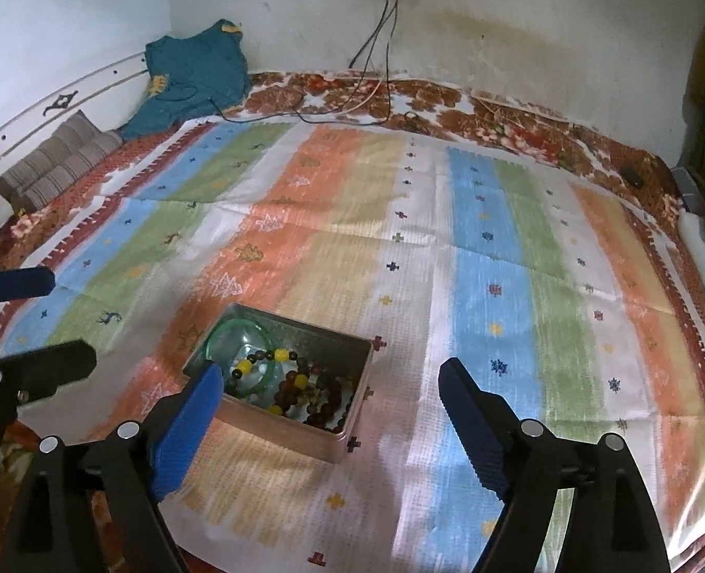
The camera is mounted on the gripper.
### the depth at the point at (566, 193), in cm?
61.0cm

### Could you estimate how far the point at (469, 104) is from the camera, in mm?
819mm

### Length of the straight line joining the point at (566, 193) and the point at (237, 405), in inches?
30.6in

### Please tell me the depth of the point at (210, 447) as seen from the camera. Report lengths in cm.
23.5cm

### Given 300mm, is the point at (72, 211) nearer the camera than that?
No

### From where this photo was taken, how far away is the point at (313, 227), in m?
0.459m

